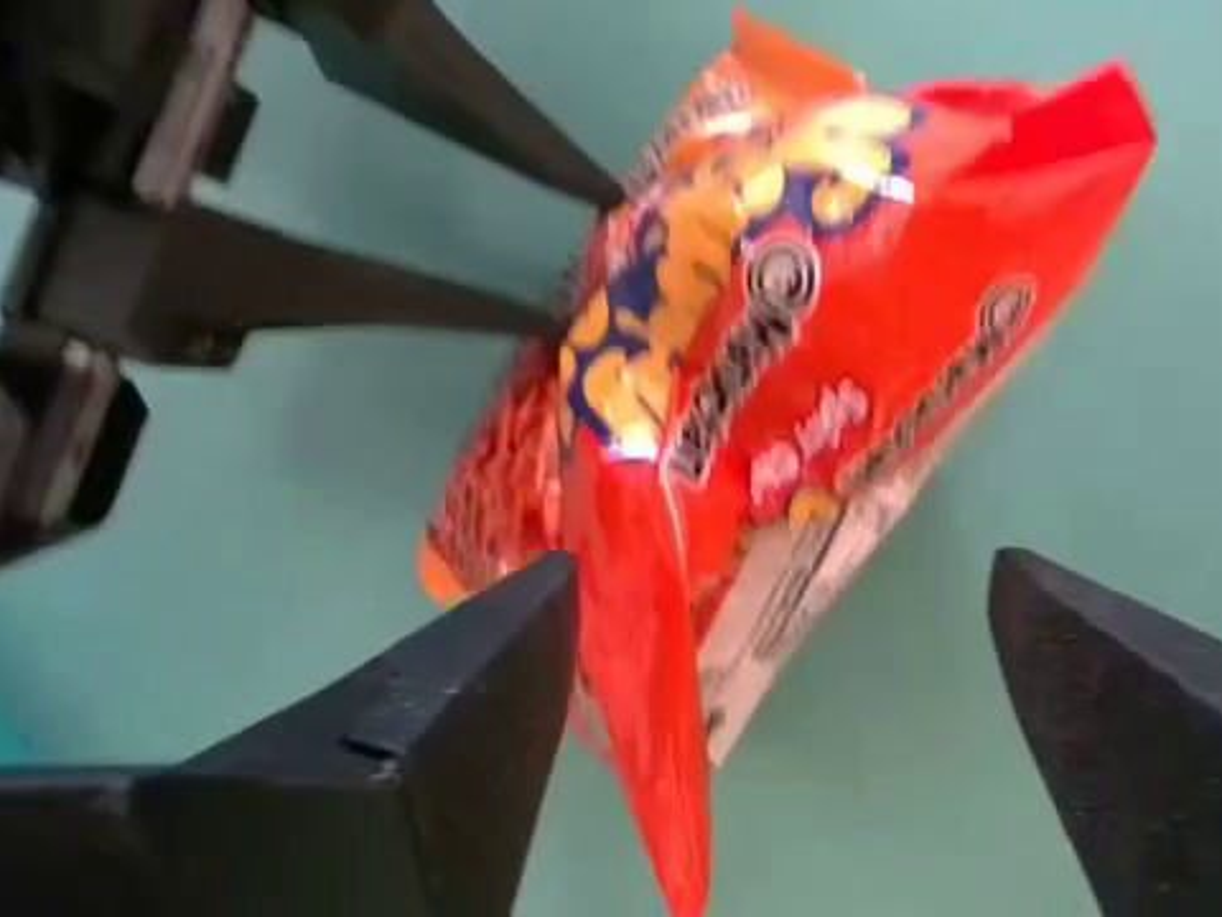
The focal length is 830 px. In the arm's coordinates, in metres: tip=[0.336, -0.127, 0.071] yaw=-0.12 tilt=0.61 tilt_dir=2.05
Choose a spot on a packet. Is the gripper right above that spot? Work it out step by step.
Packet: at (757, 436)
Spot straight below the gripper: (898, 590)
Error right in the picture ≈ -0.009 m
Error up in the picture ≈ 0.023 m
Picture right, in the arm's axes = (cos(yaw), sin(yaw)) = (cos(-0.12), sin(-0.12)) = (0.993, -0.120)
Picture up, in the arm's axes = (-sin(yaw), cos(yaw)) = (0.120, 0.993)
Move = error right × picture right + error up × picture up = -0.009 × (0.993, -0.120) + 0.023 × (0.120, 0.993) = (-0.006, 0.024) m
Goal = tip + move = (0.336, -0.127) + (-0.006, 0.024) = (0.330, -0.103) m
Length of the move = √((-0.006)² + 0.024²) = 0.025 m
Lined up (within 0.02 m)? 0.025 ≥ 0.02, so no
